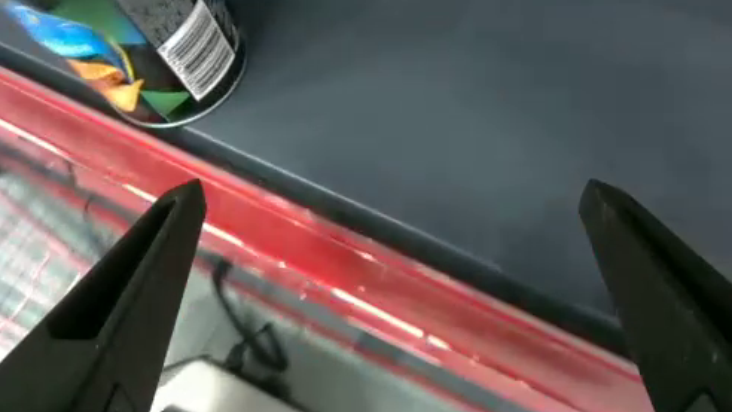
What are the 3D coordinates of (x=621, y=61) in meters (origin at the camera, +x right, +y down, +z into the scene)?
(0.105, -0.059, 0.205)

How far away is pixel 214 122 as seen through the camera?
0.206 metres

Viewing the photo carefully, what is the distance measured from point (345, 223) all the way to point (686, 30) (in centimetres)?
16.3

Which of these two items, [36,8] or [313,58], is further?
[313,58]

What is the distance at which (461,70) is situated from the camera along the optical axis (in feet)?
0.684

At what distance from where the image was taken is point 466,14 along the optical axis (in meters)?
0.219

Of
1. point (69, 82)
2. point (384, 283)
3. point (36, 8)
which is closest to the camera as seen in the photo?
point (36, 8)

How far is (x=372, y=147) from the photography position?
0.648 ft

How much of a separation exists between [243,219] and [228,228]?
0.012 metres

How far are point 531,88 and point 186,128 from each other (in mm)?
145

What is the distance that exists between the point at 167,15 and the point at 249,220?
0.274ft

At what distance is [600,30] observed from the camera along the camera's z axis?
21.1 centimetres

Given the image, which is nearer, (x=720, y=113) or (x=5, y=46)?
(x=720, y=113)

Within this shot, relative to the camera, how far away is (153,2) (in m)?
0.161

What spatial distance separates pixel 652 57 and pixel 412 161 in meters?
0.108

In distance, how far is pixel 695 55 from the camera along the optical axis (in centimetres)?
20.4

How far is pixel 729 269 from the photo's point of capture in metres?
0.172

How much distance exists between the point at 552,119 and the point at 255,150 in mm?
120

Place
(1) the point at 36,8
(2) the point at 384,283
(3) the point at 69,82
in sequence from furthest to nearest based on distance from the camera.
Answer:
(3) the point at 69,82
(2) the point at 384,283
(1) the point at 36,8

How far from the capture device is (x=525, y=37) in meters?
0.212

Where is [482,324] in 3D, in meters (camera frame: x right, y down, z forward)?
(0.042, 0.043, 0.178)

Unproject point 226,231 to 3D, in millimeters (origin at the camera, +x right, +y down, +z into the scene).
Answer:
(-62, 12, 218)
